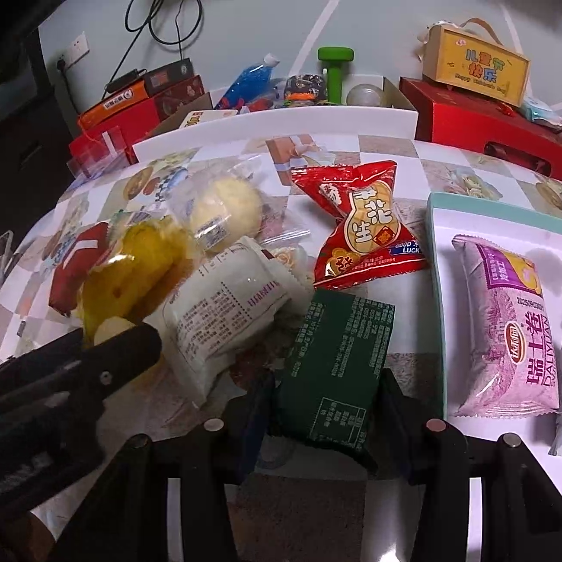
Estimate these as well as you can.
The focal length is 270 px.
Input: Jaw opening for the green packet located at x=330, y=377?
(1) 3.9 centimeters
(2) 12.1 centimeters
(3) 6.9 centimeters
(4) 2.2 centimeters
Output: 1
Input: How far back from the lens is the red peanut packet located at x=371, y=244?
(1) 1.7 centimeters
(2) 7.0 centimeters
(3) 3.4 centimeters
(4) 14.4 centimeters
Output: 4
Input: What's the distance between the blue bottle located at x=253, y=81 and the red peanut packet located at x=371, y=244?
(1) 49.9 centimeters
(2) 25.0 centimeters
Output: 1
Input: Which is nearer in depth, the green packet located at x=330, y=377 or the blue bottle?
(1) the green packet
(2) the blue bottle
Output: 1
